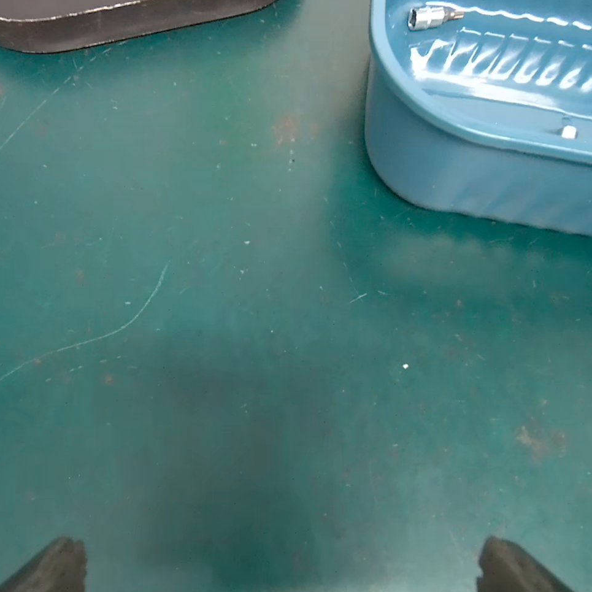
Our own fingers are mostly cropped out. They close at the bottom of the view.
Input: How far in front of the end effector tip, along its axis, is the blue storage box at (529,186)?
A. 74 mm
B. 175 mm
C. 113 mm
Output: C
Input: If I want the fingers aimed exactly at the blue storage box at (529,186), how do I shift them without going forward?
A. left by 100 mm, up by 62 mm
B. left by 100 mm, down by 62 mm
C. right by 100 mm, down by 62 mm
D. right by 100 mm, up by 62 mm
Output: D
